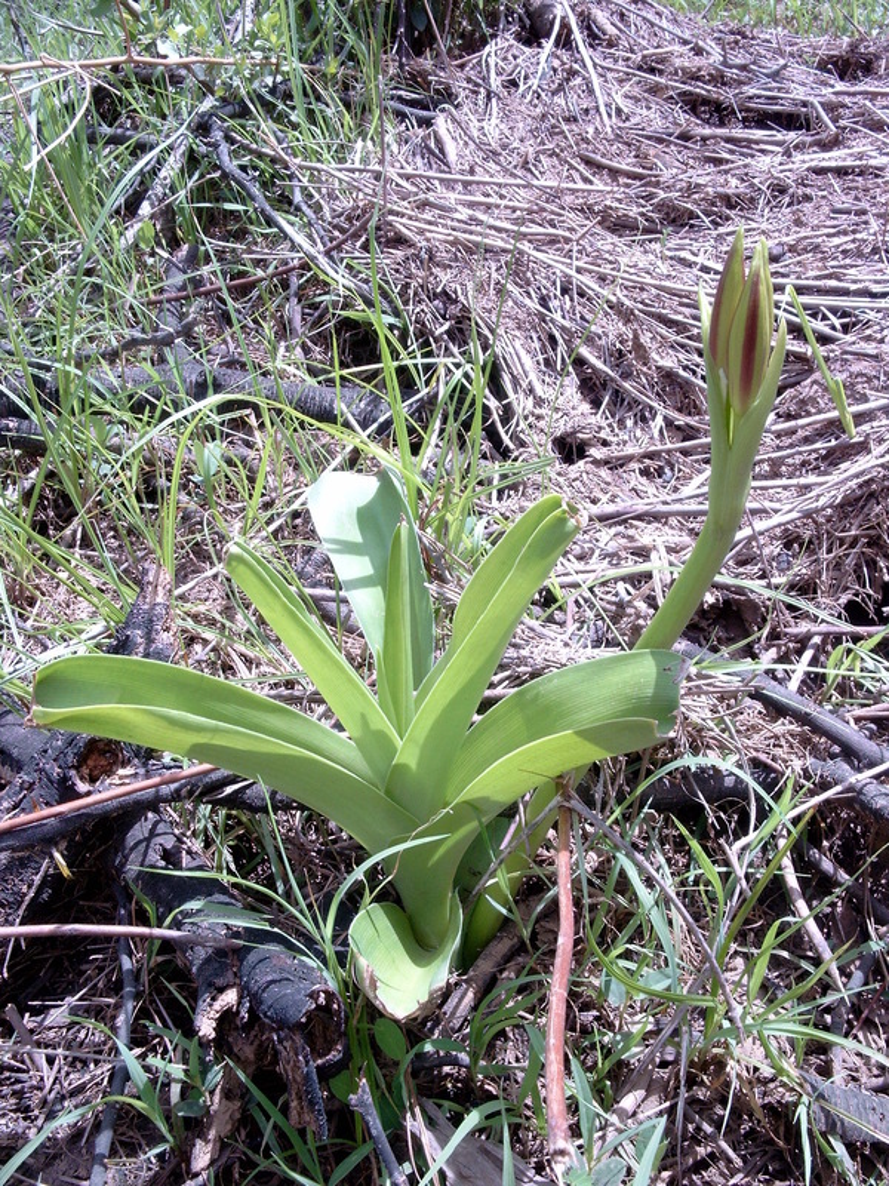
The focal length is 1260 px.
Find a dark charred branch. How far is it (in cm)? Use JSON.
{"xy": [246, 976], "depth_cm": 72.7}
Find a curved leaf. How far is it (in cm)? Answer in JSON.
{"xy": [474, 654], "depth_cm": 72.0}
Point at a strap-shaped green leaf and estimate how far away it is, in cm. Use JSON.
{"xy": [221, 736], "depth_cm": 68.5}
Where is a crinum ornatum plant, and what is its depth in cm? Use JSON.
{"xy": [436, 690], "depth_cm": 72.1}
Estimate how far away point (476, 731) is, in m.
0.752
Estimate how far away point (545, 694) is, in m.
0.732
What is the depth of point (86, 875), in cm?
87.3
